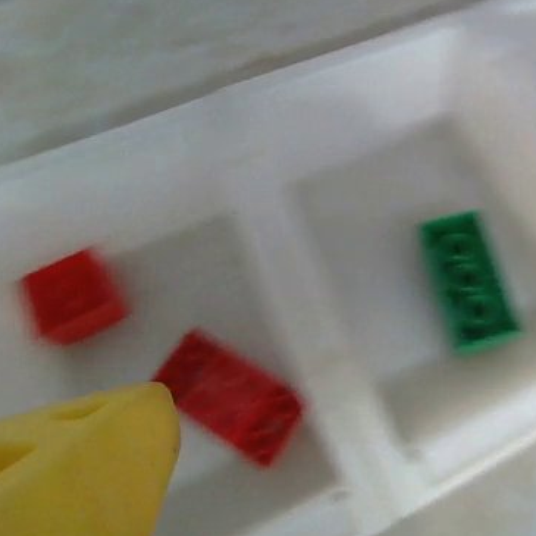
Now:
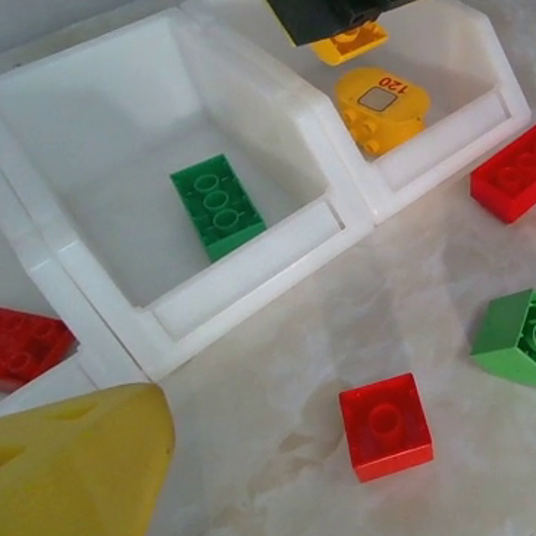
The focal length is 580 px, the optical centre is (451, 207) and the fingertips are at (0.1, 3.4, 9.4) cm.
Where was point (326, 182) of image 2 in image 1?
out of view
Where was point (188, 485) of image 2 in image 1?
out of view
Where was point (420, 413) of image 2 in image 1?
out of view
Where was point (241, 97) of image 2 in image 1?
[532, 171]
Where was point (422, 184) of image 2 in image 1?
out of view
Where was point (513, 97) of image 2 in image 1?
out of view
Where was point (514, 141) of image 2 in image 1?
out of view
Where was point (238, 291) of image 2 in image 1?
[499, 442]
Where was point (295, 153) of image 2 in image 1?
out of view
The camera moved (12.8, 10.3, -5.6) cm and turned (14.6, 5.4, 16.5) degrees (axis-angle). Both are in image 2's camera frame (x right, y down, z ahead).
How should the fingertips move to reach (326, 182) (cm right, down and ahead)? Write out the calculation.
Same point in image 1: out of view, so can't triangulate
Depth by eye ≈ 28.2 cm
Right of the camera = (x - centre x) * depth / focal length = (326 - 451) * 28.2 / 580 = -6.1 cm
Down from the camera = (y - centre y) * depth / focal length = (182 - 207) * 28.2 / 580 = -1.2 cm
Offset = (right, down, depth) - fingertips = (-6.1, -1.2, 28.2) - (0.1, 3.4, 9.4) = (-6.2, -4.6, 18.8) cm
Between the fingers? no
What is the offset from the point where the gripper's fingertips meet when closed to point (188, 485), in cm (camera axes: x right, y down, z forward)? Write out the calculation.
Same point in image 1: out of view, so can't triangulate
Depth by eye ≈ 23.7 cm
Right of the camera ≈ -10.9 cm
Down from the camera ≈ 11.5 cm
Offset = (right, down, depth) - fingertips = (-10.9, 11.5, 23.7) - (0.1, 3.4, 9.4) = (-11.0, 8.1, 14.3) cm
Between the fingers? no
